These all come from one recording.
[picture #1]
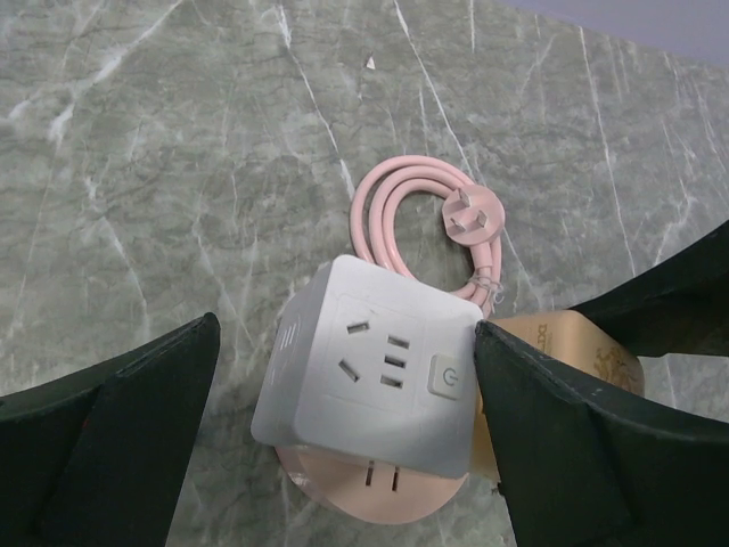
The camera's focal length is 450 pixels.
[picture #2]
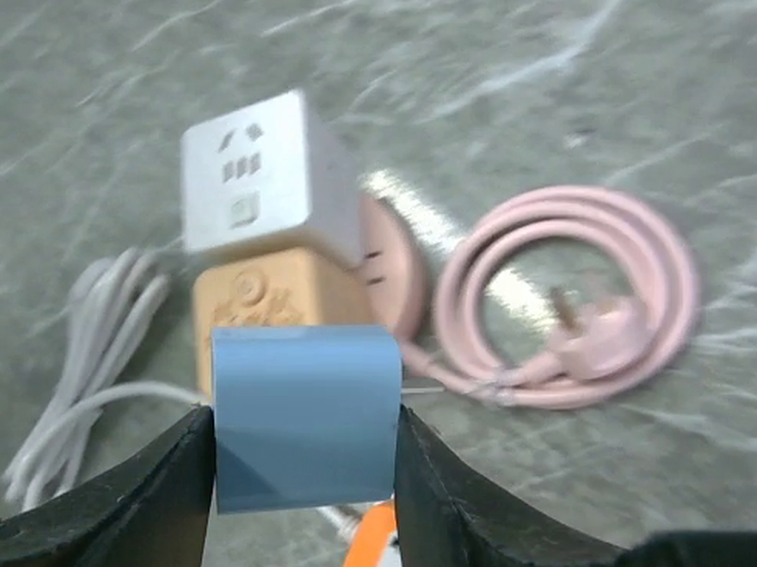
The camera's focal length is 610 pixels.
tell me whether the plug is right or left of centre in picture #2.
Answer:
right
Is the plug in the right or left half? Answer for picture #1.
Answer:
right
